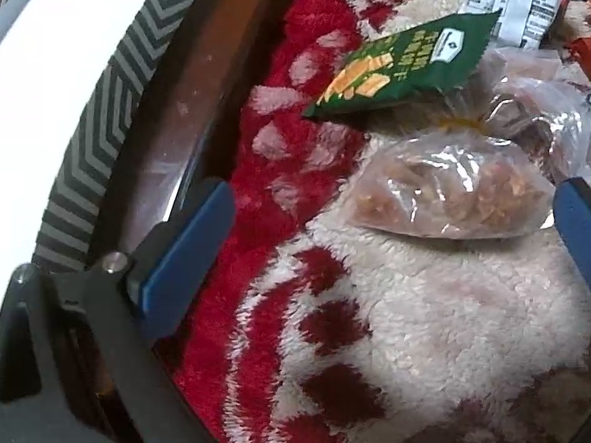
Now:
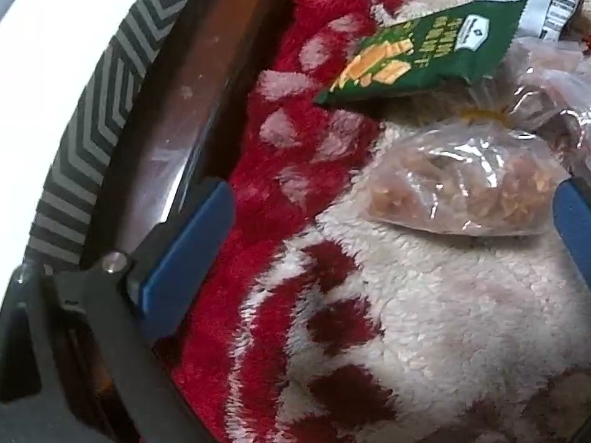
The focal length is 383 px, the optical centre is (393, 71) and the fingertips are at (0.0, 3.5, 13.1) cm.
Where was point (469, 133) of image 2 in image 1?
[446, 141]
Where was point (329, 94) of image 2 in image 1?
[317, 108]
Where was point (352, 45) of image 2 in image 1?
[339, 59]
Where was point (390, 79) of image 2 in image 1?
[371, 92]
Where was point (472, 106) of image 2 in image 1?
[449, 115]
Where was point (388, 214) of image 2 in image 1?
[372, 220]
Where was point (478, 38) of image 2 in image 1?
[452, 51]
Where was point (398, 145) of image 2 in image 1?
[381, 154]
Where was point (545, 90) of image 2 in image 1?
[518, 98]
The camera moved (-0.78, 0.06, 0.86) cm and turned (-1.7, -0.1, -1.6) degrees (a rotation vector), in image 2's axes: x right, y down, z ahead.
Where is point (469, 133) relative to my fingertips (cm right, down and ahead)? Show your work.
Match in image 1: (446, 141)
Lens distortion: small
Without the rotation = (446, 141) rotated by (1.7, 0.1, 1.6) degrees = (445, 131)
Disparity in x = 445 − 469 = -24 px
Pixels from centre = 445 − 393 = 52 px
Depth = (focal length × move right − pixels from centre × move ahead) ÷ disparity = (383 × (-0.78) − 52 × 0.86) ÷ (-24) = (-298.74 − 44.72) ÷ (-24) = -343.46 ÷ (-24) = 14.3 cm
Right of the camera = (x − centre x) × depth ÷ focal length = (469 − 393) × 14.3 ÷ 383 = 2.8 cm
Down from the camera = (y − centre y) × depth ÷ focal length = (133 − 71) × 14.3 ÷ 383 = 2.3 cm
From the fingertips = (right, down, depth) − fingertips = (2.8, 2.3, 14.3) − (0.0, 3.5, 13.1) = (2.8, -1.2, 1.2) cm
Would closing now pinch that exact spot? maybe
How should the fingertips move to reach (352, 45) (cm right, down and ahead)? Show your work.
Match in image 1: (339, 59)
Lens distortion: small
Without the rotation = (339, 59) rotated by (1.7, 0.1, 1.6) degrees = (340, 46)
Disparity in x = 340 − 352 = -12 px
Pixels from centre = 340 − 393 = -53 px
Depth = (focal length × move right − pixels from centre × move ahead) ÷ disparity = (383 × (-0.78) − (-53) × 0.86) ÷ (-12) = (-298.74 − (-45.58)) ÷ (-12) = -253.16 ÷ (-12) = 21.1 cm
Right of the camera = (x − centre x) × depth ÷ focal length = (352 − 393) × 21.1 ÷ 383 = -2.3 cm
Down from the camera = (y − centre y) × depth ÷ focal length = (45 − 71) × 21.1 ÷ 383 = -1.4 cm
From the fingertips = (right, down, depth) − fingertips = (-2.3, -1.4, 21.1) − (0.0, 3.5, 13.1) = (-2.3, -4.9, 8.0) cm
Would closing now pinch that exact spot? no
